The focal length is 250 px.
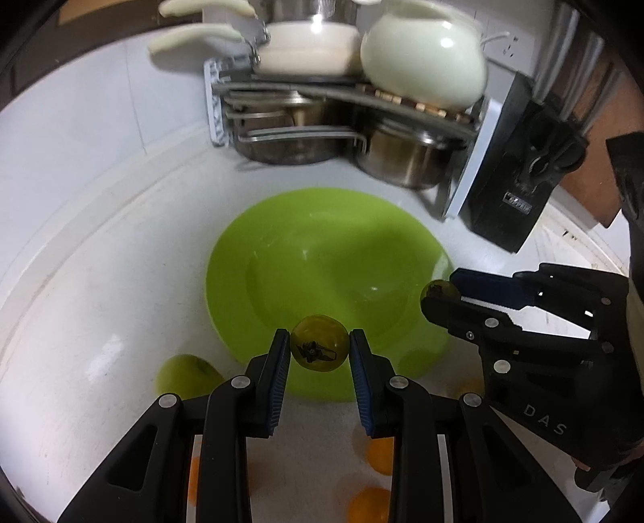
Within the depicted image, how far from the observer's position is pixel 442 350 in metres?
0.16

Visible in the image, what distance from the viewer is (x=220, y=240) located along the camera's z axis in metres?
0.21

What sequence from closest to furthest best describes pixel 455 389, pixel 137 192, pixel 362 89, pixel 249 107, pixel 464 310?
pixel 464 310 → pixel 455 389 → pixel 362 89 → pixel 249 107 → pixel 137 192

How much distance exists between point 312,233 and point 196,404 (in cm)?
19.9

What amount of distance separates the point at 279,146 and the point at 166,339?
0.907ft

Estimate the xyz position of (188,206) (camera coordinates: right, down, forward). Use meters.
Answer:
(-0.163, -0.083, 0.272)

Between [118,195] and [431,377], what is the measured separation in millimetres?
427

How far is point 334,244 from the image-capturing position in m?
0.24

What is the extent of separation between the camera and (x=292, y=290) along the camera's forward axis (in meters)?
0.20

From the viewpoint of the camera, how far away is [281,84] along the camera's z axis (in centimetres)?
23.8

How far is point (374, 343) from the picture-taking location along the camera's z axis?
0.17 meters

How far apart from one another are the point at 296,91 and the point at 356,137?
3.93 inches

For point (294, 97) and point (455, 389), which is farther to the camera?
point (294, 97)

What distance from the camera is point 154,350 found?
0.16m

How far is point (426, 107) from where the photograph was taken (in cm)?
20.2

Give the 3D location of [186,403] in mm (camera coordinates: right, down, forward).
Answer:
(-45, 45, 68)

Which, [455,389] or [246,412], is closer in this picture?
[246,412]

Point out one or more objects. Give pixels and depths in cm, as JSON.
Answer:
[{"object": "plate", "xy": [281, 241], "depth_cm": 23.4}, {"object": "black knife block", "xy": [519, 177], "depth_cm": 20.2}]
